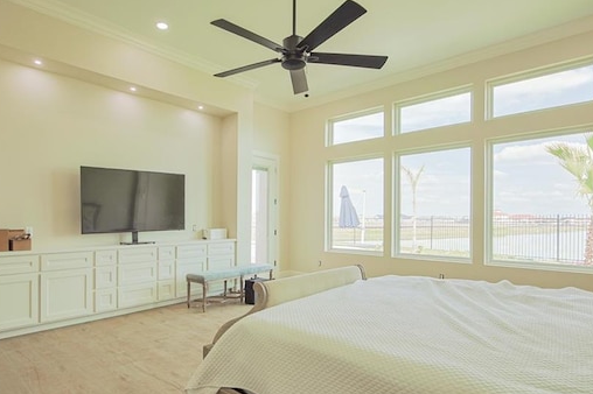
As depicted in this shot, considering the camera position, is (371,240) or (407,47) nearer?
(407,47)

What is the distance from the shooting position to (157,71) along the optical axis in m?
4.72

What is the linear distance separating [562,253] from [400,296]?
10.6 feet

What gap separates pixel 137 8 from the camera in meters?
3.79

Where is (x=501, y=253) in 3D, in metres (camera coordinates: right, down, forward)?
(2.72, 0.75, 4.88)

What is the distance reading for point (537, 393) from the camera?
3.79ft

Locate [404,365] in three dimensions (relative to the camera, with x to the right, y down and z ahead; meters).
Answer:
(0.40, 0.63, 1.35)

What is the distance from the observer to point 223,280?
16.4 feet

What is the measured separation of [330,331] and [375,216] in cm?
463

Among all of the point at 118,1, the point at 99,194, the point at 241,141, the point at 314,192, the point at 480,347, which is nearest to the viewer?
the point at 480,347

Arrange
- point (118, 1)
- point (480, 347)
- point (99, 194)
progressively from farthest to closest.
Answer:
point (99, 194)
point (118, 1)
point (480, 347)

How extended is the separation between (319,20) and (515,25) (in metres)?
2.34

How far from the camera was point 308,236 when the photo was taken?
6912 mm

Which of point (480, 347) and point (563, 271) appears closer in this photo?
point (480, 347)

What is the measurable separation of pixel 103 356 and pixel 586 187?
548 cm

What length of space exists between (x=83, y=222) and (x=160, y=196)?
1.07 metres

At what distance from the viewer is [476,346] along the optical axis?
1.54 m

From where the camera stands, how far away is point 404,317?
195cm

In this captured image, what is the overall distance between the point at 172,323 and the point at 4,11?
3734 mm

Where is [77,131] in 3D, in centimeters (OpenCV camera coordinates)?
(-273, -82, 429)

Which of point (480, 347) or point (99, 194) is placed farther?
point (99, 194)

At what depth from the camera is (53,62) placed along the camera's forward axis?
12.5 ft

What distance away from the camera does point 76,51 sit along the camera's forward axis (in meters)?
3.93
